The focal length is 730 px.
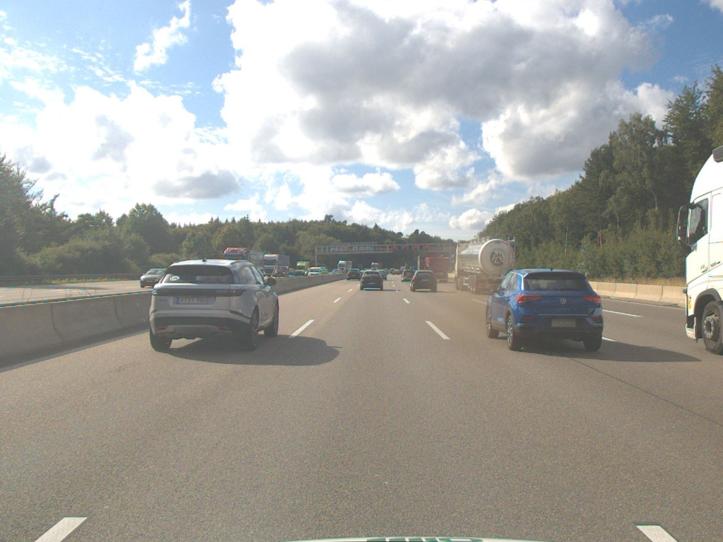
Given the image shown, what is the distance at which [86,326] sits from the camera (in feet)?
52.5

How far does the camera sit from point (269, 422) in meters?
7.43

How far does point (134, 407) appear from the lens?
8.17m

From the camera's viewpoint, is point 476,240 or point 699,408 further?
point 476,240

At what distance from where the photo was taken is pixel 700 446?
248 inches

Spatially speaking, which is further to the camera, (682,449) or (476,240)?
(476,240)

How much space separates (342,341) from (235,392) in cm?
667

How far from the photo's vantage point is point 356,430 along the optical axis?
7.06 m

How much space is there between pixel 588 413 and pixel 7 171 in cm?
6476

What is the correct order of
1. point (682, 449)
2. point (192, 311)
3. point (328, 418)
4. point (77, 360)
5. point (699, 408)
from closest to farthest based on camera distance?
1. point (682, 449)
2. point (328, 418)
3. point (699, 408)
4. point (192, 311)
5. point (77, 360)

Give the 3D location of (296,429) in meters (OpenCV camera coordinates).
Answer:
(-0.63, 1.46, 7.10)

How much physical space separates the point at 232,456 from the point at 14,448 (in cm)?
192

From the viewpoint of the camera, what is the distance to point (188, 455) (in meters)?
6.09

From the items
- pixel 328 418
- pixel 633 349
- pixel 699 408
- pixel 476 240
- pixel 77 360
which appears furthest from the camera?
pixel 476 240

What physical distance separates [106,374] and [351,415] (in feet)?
15.2

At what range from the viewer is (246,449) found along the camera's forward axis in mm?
6302

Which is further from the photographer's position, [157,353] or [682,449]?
[157,353]

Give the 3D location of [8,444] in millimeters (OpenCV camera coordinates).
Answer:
(-3062, 1441, 6458)

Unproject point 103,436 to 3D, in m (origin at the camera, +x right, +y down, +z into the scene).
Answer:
(-2.34, 1.43, 6.71)

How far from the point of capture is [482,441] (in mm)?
6590

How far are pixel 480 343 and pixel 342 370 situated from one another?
5.11 m

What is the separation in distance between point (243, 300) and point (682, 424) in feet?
24.8

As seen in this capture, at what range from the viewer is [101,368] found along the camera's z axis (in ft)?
37.3
